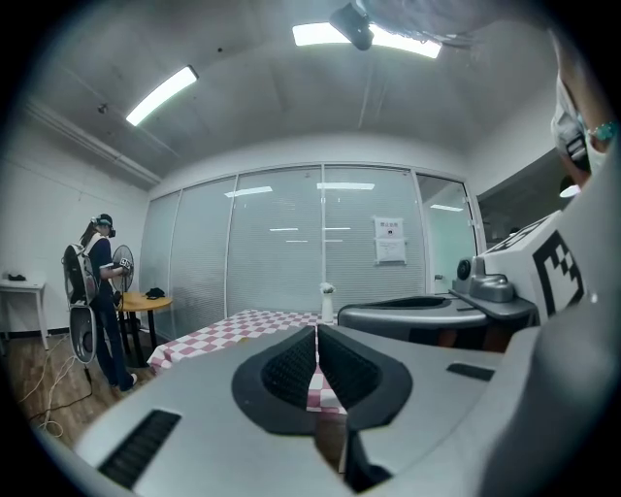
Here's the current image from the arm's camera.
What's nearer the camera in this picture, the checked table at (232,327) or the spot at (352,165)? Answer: checked table at (232,327)
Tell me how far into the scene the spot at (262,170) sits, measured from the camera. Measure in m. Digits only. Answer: 1.63
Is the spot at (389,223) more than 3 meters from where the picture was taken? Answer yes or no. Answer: no
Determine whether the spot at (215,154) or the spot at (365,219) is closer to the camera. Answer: spot at (365,219)
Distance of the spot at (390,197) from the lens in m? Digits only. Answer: 1.44
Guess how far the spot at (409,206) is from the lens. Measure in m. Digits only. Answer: 1.41
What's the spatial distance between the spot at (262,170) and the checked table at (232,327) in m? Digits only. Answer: 1.71
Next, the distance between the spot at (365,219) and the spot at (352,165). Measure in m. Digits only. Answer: 0.68
